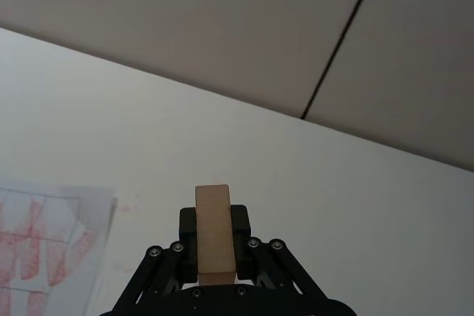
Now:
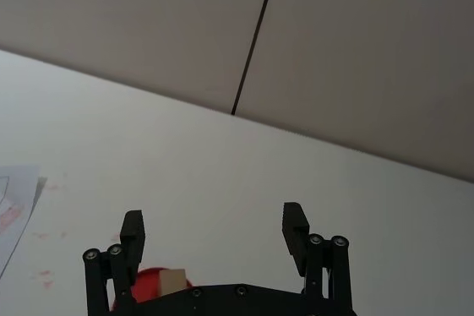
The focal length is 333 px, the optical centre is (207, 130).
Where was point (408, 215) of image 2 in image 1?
out of view
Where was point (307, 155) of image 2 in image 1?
[389, 170]
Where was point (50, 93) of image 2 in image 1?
[113, 96]
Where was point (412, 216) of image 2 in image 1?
out of view
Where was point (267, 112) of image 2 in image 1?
[339, 115]
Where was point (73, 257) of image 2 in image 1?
hidden
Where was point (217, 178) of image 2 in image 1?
[296, 199]
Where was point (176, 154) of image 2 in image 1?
[250, 169]
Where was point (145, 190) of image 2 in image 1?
hidden
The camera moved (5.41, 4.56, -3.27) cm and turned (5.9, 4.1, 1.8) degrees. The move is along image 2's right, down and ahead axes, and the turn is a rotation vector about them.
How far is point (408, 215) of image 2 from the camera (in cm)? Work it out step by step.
In image 1: out of view, so can't triangulate
Depth by eye ≈ 36.1 cm
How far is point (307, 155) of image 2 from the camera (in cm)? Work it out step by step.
In image 1: (389, 170)
Lens distortion: small
Corrected for the turn = (389, 170) rotated by (-5.9, -4.1, -1.8) degrees = (364, 198)
Shift in x = 364 - 307 = 57 px
Pixels from centre = 364 - 207 = 157 px
Depth = (focal length · move right - pixels from centre · move ahead) / shift = (333 · 5.41 - 157 · (-3.27)) / 57 = (1801.53 - (-513.39)) / 57 = 2314.92 / 57 = 40.6 cm
